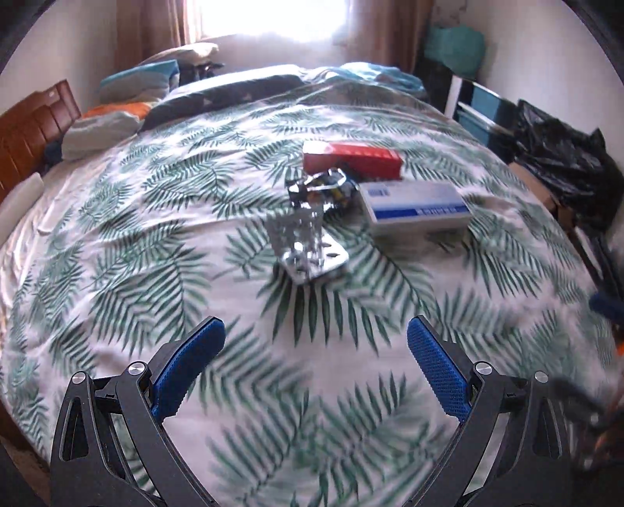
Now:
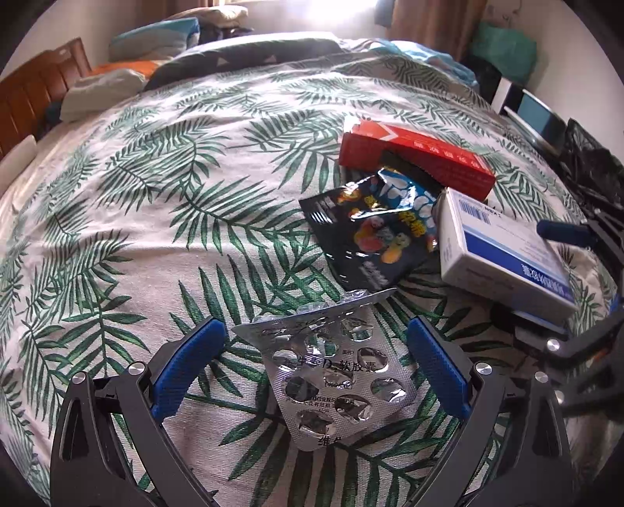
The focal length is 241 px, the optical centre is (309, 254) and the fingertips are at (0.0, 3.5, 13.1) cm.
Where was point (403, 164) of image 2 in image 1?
[342, 166]
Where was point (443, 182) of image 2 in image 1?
[366, 173]
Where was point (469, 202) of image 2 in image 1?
[374, 187]
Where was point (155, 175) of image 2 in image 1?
[191, 189]
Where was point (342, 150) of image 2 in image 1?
[304, 163]
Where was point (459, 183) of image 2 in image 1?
[377, 170]
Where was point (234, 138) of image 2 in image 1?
[238, 164]
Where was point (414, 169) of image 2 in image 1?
[348, 168]
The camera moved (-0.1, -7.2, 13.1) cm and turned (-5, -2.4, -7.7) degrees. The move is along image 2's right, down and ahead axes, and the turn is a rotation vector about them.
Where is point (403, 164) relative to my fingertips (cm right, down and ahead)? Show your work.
Same point in image 1: (342, 166)
Lens distortion: too large to triangulate
Depth ≈ 15.5 cm
Right of the camera ≈ 6.7 cm
Down from the camera ≈ -6.5 cm
Offset = (right, down, depth) - fingertips = (6.7, -6.5, 15.5) - (0.0, 3.5, 13.1) = (6.7, -10.0, 2.4) cm
Between the fingers? no
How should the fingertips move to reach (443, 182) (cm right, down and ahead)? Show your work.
Same point in image 1: (366, 173)
Lens distortion: too large to triangulate
Depth ≈ 17.2 cm
Right of the camera ≈ 11.1 cm
Down from the camera ≈ -6.0 cm
Offset = (right, down, depth) - fingertips = (11.1, -6.0, 17.2) - (0.0, 3.5, 13.1) = (11.1, -9.5, 4.1) cm
Between the fingers? no
